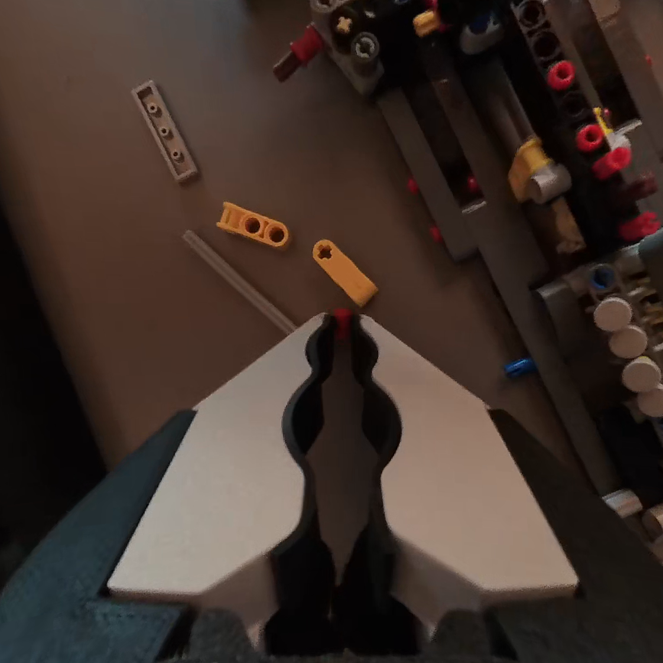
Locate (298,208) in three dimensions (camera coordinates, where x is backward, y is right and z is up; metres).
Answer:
(-0.157, -0.010, 0.038)

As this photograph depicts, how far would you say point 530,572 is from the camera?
0.062 meters

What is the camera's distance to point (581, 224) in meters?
0.130

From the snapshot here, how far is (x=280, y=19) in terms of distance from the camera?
0.159m

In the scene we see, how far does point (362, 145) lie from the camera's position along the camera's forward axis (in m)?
0.156

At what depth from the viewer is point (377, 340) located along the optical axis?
118mm

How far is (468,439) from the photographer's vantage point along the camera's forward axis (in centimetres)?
8.6

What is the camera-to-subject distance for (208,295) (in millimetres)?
159

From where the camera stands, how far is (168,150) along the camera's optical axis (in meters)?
0.161

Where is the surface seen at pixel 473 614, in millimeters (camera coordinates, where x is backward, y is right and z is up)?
(-57, 18, -36)

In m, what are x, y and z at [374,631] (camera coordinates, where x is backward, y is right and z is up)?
(-0.151, 0.015, -0.101)

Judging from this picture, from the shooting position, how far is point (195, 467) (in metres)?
0.082
